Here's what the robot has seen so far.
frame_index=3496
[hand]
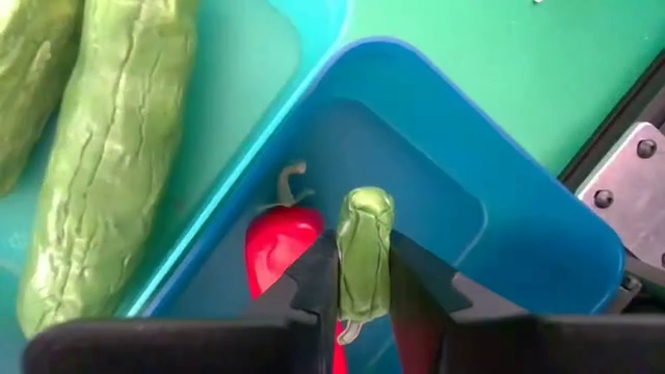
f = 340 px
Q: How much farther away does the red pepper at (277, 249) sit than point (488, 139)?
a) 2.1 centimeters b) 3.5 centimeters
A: a
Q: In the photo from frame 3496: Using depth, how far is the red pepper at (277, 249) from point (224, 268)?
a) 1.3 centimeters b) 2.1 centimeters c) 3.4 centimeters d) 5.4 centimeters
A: d
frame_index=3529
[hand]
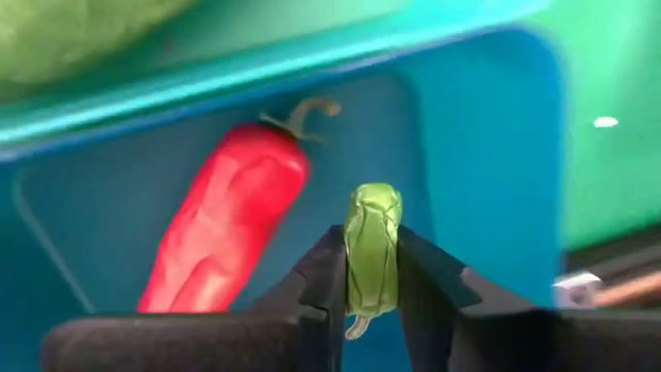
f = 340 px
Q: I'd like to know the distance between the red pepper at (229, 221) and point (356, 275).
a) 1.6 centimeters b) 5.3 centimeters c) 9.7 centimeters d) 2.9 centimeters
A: b
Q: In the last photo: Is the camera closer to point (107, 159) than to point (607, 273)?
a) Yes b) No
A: a
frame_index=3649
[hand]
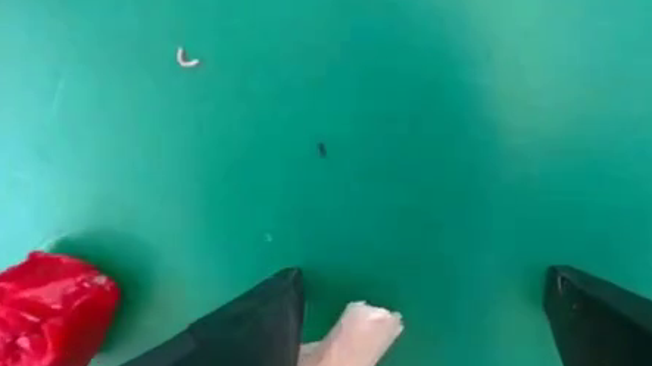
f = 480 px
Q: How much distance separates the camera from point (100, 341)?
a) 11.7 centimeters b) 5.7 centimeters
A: a
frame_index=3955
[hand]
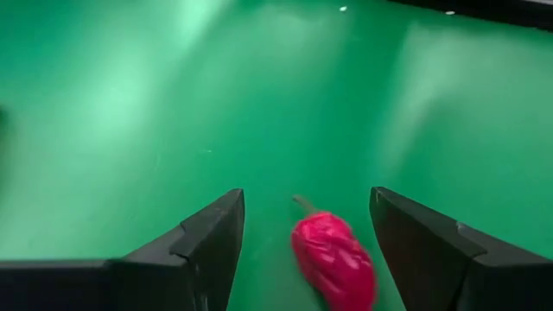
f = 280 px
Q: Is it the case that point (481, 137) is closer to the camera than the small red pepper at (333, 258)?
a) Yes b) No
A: b
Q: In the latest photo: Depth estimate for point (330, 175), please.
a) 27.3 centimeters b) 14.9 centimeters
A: b
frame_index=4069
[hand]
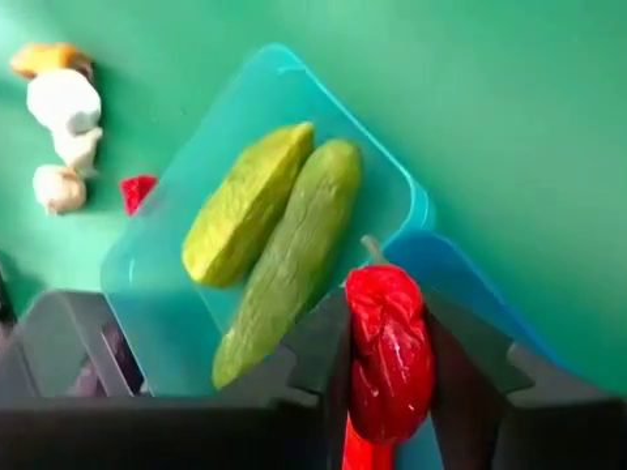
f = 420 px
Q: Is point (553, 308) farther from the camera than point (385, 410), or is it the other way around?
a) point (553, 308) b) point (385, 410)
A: a
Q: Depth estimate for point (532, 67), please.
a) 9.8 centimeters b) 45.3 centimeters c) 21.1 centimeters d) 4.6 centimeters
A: c
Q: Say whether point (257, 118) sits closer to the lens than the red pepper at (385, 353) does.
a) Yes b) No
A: b
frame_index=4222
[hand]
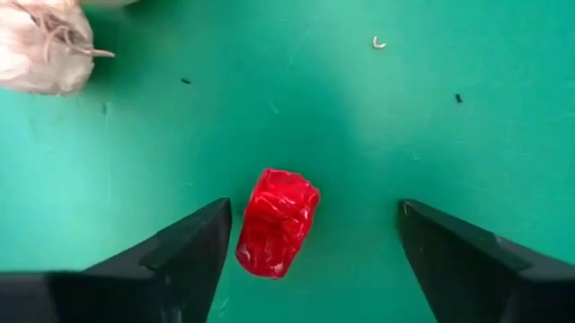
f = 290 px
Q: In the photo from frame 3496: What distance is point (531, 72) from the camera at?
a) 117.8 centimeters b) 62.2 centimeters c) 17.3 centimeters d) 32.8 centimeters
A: c
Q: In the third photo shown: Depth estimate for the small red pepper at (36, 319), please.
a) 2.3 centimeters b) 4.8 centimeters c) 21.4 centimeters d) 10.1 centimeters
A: d
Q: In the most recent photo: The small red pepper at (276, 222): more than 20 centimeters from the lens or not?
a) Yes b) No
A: b
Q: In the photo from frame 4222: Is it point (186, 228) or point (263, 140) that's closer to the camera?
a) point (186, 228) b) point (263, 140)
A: a
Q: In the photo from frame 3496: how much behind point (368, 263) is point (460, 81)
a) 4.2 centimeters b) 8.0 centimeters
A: b
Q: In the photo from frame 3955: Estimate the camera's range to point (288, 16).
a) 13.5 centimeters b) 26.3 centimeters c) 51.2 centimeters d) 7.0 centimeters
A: b
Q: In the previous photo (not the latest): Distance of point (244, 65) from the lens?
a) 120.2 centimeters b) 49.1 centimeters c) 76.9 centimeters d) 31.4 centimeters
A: d
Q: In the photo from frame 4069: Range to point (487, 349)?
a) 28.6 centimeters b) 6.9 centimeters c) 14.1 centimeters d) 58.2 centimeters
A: b
